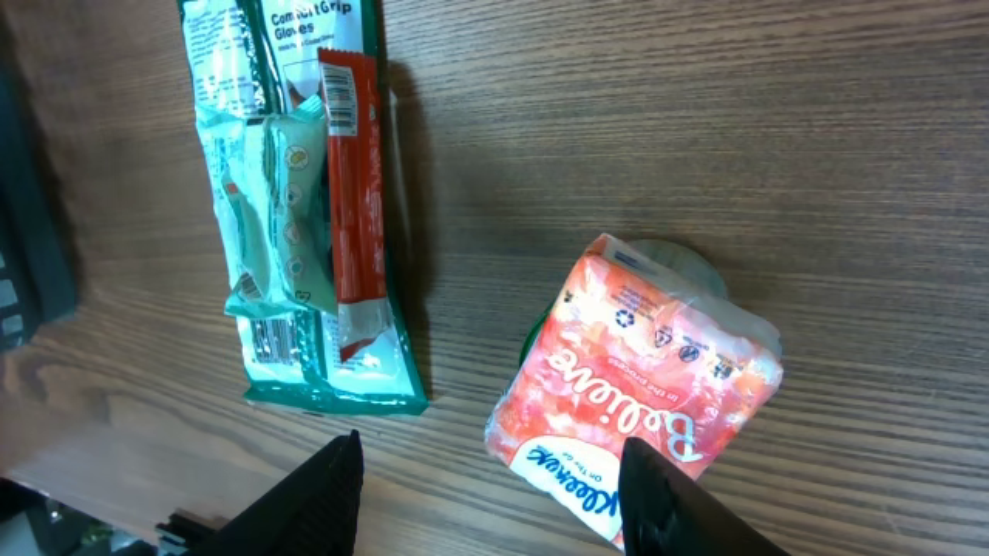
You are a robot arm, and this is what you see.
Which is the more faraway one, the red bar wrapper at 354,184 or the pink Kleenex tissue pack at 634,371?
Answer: The red bar wrapper.
